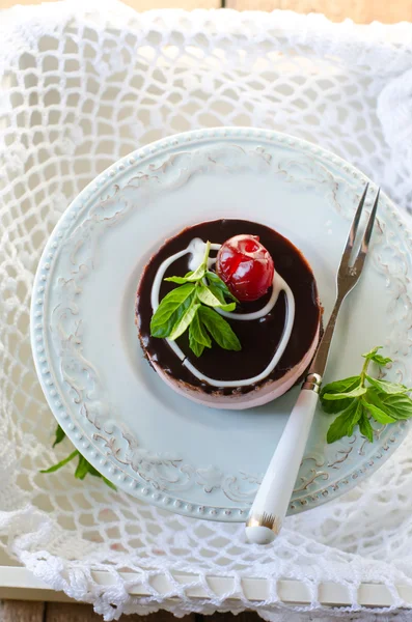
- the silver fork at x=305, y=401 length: 0.155 metres
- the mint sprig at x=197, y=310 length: 0.049 metres
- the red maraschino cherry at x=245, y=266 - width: 0.024 metres
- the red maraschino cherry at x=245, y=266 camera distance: 0.458 metres
